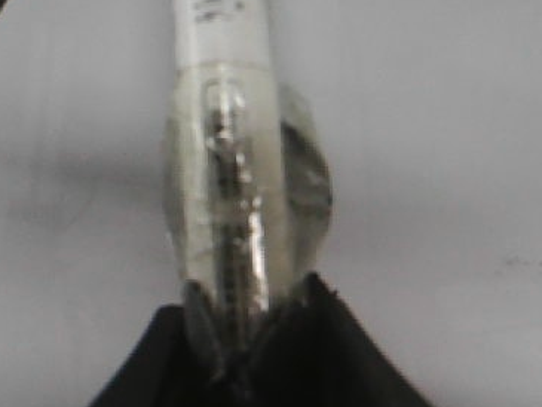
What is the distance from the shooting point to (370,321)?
0.609 ft

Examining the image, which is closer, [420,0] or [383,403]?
[383,403]

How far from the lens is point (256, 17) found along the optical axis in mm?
109

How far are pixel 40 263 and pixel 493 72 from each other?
0.120 m

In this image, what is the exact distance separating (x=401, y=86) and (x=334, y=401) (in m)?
0.079

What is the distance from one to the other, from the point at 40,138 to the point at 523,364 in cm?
12.8

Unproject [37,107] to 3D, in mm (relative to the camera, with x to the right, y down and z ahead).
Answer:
(-53, -22, 163)

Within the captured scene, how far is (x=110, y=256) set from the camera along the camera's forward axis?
18.5 cm

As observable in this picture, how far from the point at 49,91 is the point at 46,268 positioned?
0.169 ft

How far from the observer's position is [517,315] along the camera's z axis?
17.7 centimetres

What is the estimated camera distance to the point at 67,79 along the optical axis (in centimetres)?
15.7

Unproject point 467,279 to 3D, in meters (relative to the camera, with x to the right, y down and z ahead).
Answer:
(0.045, 0.017, 0.173)

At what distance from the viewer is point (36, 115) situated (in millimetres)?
164

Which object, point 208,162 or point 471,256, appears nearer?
point 208,162

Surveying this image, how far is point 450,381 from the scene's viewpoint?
190 millimetres

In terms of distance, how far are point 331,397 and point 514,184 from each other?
86 mm

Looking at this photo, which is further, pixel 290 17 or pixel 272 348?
pixel 290 17

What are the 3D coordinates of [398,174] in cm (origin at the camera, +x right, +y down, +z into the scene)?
(2.7, -0.6, 15.8)

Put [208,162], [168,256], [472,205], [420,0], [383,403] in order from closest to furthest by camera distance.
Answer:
[383,403] < [208,162] < [420,0] < [472,205] < [168,256]

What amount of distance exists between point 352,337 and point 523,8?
0.075 meters

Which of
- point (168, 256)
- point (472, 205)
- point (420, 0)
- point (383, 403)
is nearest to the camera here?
point (383, 403)

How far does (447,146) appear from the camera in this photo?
15.2 centimetres

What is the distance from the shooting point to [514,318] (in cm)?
17.7
